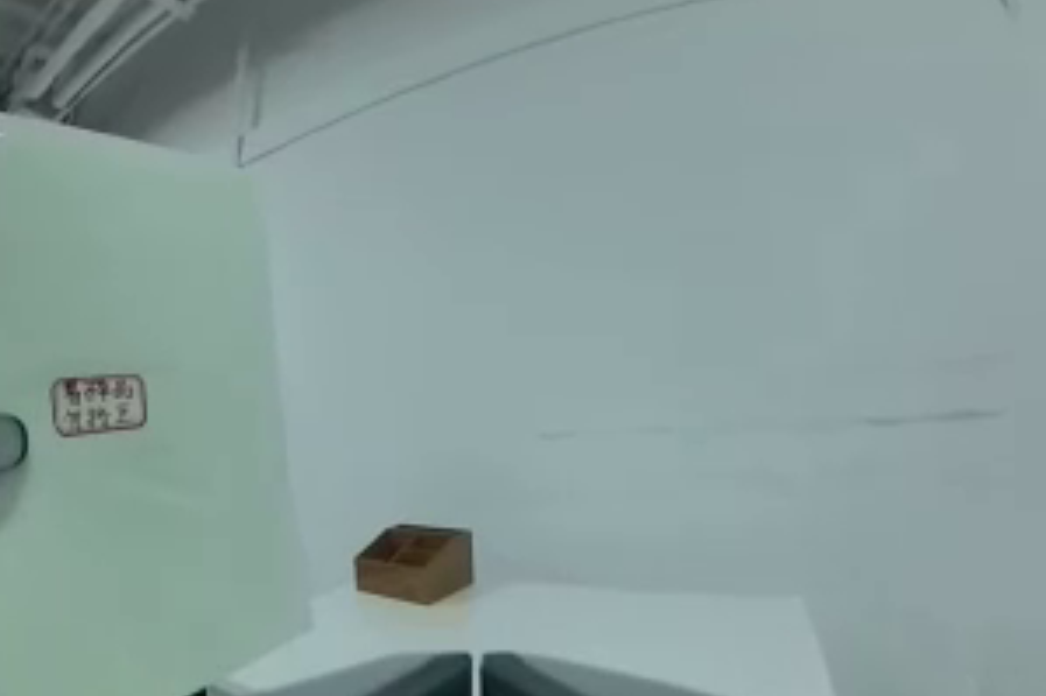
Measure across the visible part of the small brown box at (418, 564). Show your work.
Physical span ≈ 24.2 cm
Edges: (355, 564), (470, 564)
Apparent span = 470 − 355 = 115 px
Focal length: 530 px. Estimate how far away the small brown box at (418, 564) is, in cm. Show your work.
Distance from the camera = focal length × physical span / apparent span = 530 × 24.2 / 115 = 111.5 cm
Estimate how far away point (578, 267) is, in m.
1.27
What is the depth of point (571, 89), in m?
1.30
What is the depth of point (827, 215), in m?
1.00
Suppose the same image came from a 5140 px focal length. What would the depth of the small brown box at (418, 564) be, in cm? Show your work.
Distance from the camera = focal length × physical span / apparent span = 5140 × 24.2 / 115 = 1081.6 cm
